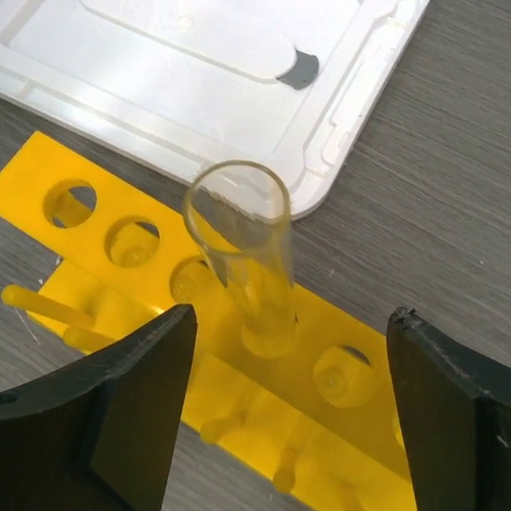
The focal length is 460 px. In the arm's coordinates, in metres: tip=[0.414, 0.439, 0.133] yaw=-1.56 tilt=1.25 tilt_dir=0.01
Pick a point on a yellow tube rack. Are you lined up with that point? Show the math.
Yellow tube rack: pixel (297, 410)
Going straight down, the gripper lands at: (288, 322)
Offset right in the image ~ 0.004 m
Offset up in the image ~ -0.028 m
Image right, in the arm's axes = (cos(yaw), sin(yaw)) = (cos(-1.56), sin(-1.56)) = (0.011, -1.000)
Image up, in the arm's axes = (-sin(yaw), cos(yaw)) = (1.000, 0.011)
Move = offset right * image right + offset up * image up = 0.004 * (0.011, -1.000) + (-0.028) * (1.000, 0.011) = (-0.028, -0.004) m
New position = tip + move = (0.414, 0.439) + (-0.028, -0.004) = (0.386, 0.435) m
Distance to move = sqrt((-0.028)**2 + (-0.004)**2) = 0.028 m
Lined up (within 0.02 m)? 0.028 >= 0.02, so no
